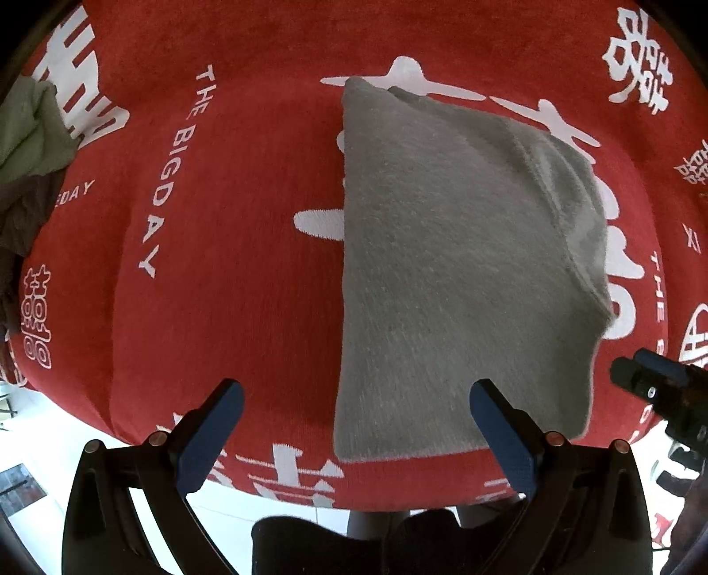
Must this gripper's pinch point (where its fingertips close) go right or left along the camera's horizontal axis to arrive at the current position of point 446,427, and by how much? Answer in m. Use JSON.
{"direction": "right", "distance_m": 0.058}

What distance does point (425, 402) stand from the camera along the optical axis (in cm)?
14.9

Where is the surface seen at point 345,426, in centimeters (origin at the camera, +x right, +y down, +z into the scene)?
(-0.5, 7.6, 15.2)

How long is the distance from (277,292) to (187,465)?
0.489 feet

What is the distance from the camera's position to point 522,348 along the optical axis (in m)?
0.146

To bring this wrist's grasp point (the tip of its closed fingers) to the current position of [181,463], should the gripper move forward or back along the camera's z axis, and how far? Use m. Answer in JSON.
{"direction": "back", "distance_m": 0.073}

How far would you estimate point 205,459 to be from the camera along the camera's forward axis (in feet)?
0.238

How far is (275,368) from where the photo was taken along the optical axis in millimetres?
194

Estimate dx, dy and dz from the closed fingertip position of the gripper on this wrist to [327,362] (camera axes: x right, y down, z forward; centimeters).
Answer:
(-1.9, 0.9, 6.2)

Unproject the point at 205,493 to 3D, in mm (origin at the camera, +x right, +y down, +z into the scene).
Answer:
(-502, 653, 650)

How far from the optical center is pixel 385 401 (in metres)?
0.148

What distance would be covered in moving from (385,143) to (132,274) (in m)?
0.272

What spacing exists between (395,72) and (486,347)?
293 mm

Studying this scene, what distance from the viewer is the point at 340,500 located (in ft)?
0.680

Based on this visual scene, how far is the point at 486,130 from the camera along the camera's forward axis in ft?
0.530

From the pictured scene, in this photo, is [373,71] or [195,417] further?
[373,71]

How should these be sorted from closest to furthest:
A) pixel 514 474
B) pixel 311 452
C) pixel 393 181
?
pixel 514 474
pixel 393 181
pixel 311 452

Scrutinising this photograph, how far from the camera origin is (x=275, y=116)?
0.738ft

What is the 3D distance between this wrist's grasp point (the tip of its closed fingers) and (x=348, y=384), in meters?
0.024

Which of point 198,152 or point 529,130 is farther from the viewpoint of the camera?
point 198,152

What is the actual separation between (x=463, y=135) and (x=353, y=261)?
4.98 inches

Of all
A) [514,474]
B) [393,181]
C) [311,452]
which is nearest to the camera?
[514,474]

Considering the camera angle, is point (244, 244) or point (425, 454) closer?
point (425, 454)

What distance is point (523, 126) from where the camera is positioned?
0.538 feet

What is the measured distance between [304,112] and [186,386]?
0.283 meters

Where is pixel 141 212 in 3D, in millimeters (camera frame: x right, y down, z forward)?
(-238, -99, 226)
